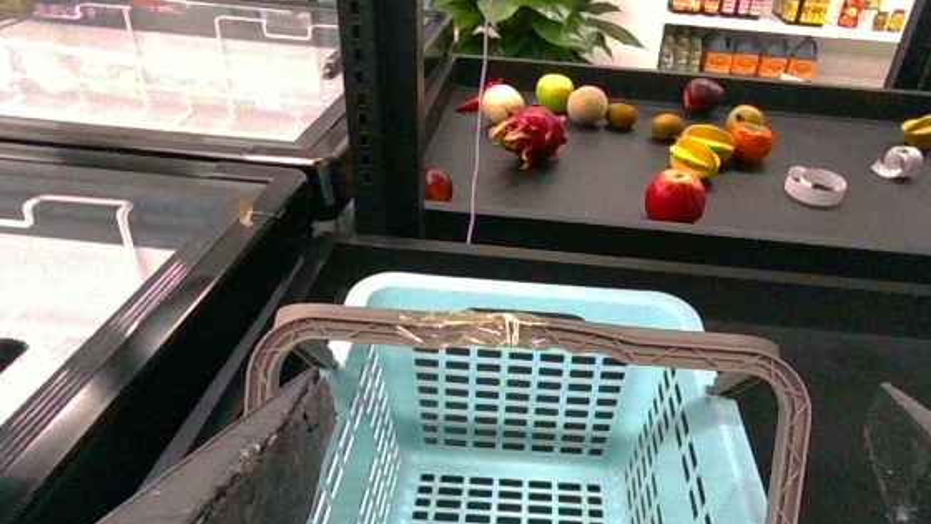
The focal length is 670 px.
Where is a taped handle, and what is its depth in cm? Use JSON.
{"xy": [308, 321], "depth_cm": 34.5}
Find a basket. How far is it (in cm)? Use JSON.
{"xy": [541, 493], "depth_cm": 62.8}
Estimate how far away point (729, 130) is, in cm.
133.6
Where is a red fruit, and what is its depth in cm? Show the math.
Pixel: (674, 198)
Edge pixels: (645, 195), (705, 195)
Apparent size = 705 − 645 = 60 px
Actual size ≈ 9.5 cm
Depth = focal length × actual size / apparent size = 670 × 9.5 / 60 = 106.1 cm
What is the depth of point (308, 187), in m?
0.814
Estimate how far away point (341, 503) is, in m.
0.473
